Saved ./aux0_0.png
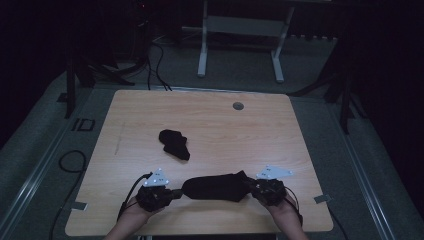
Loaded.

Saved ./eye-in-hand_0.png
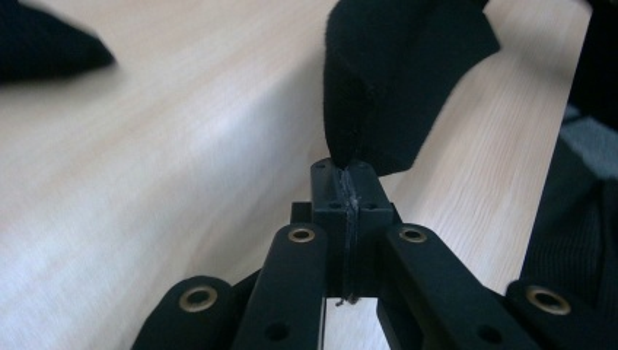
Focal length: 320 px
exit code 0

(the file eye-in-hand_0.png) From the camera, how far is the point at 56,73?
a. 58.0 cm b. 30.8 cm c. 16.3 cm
c
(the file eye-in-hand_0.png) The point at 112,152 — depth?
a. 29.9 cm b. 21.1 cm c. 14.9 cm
c
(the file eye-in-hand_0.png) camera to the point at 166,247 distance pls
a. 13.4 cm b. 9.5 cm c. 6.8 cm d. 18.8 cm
a
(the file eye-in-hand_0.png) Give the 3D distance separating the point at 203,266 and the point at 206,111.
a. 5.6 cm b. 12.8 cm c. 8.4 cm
c
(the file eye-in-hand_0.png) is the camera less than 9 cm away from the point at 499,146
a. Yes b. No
b
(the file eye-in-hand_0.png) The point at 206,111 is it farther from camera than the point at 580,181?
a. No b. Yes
a
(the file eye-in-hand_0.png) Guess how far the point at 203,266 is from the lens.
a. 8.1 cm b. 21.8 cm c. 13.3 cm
c
